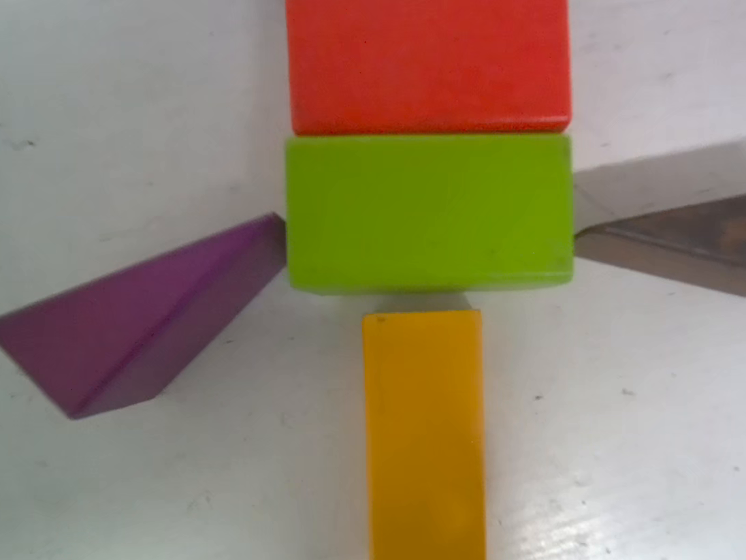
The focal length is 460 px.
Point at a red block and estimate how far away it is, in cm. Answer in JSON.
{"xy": [428, 56], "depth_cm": 9.7}
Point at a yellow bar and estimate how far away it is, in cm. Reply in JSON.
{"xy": [426, 471], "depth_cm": 10.6}
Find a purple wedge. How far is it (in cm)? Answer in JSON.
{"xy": [141, 326], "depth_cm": 9.5}
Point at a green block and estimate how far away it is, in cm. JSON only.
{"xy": [428, 212], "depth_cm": 9.6}
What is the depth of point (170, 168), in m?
0.122
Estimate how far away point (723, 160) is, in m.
0.126
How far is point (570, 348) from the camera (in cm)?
12.7
